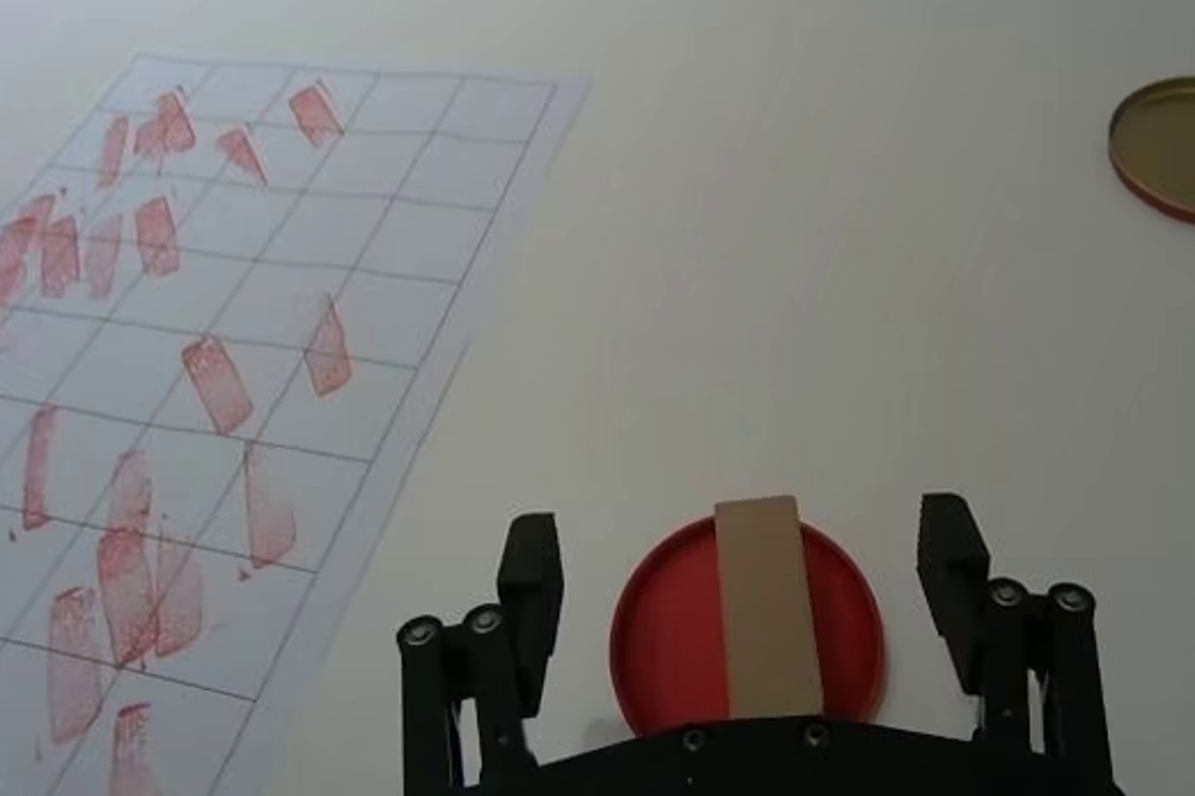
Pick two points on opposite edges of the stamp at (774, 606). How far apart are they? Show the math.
Real size ≈ 1.8 cm
Opposite edges: (723, 611), (810, 603)
Size in the image = sqrt((810 - 723)^2 + (611 - 603)^2) = 87 px
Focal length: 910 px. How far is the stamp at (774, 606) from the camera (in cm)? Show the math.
Depth = focal length * real size / size in the image = 910 * 1.8 / 87 = 18.8 cm
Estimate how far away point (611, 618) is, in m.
0.223
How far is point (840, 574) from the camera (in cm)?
21.9
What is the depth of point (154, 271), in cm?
30.8
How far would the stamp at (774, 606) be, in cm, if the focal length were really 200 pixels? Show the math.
Depth = focal length * real size / size in the image = 200 * 1.8 / 87 = 4.1 cm
